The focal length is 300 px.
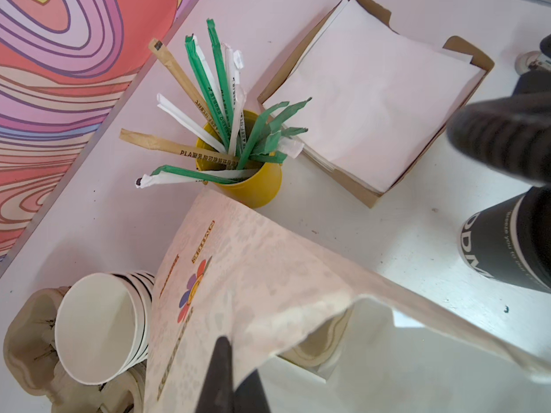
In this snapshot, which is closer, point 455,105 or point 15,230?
point 455,105

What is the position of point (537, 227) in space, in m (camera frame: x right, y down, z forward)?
(0.181, 0.013, 0.242)

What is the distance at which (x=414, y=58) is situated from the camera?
423 millimetres

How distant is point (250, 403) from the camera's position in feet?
0.230

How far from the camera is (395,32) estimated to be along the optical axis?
440 millimetres

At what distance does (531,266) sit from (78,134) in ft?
2.081

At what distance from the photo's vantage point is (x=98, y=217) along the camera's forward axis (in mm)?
469

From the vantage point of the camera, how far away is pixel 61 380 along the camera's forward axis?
331 mm

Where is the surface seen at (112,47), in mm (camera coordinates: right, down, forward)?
(-294, -268, 479)

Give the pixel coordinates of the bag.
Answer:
(261, 287)

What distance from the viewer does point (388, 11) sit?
1.397 ft

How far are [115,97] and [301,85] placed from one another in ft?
1.199

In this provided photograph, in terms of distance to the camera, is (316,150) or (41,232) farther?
(41,232)

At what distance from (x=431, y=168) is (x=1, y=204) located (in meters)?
0.673

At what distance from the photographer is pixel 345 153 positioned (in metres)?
0.407

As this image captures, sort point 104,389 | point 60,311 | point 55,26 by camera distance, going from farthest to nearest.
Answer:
1. point 55,26
2. point 104,389
3. point 60,311

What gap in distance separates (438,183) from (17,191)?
0.660m

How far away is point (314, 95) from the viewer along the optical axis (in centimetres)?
42.8
